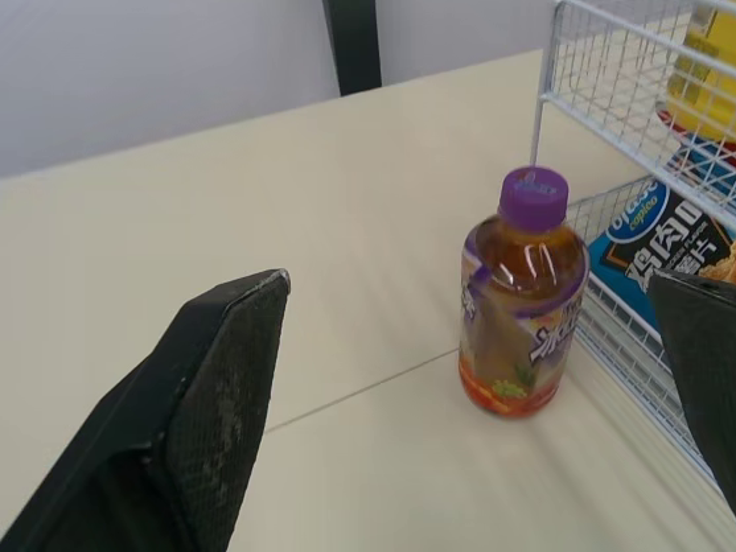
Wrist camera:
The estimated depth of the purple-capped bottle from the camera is 242 mm.
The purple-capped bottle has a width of 57 mm.
